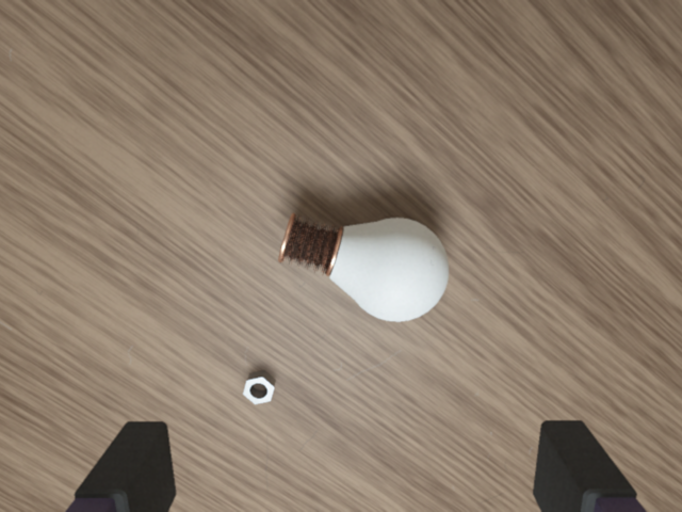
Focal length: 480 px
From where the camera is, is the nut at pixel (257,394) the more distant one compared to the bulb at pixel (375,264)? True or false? True
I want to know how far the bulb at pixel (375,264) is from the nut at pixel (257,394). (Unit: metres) The Euclidean distance from the bulb at pixel (375,264) to the nut at pixel (257,394) measures 0.123 m.
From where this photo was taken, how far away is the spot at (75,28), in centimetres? The spot at (75,28) sits 22.9 cm from the camera.
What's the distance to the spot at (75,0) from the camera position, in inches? The depth of the spot at (75,0) is 8.9 in.
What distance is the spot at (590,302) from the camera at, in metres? The spot at (590,302) sits 0.268 m from the camera.
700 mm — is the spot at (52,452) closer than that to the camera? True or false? True
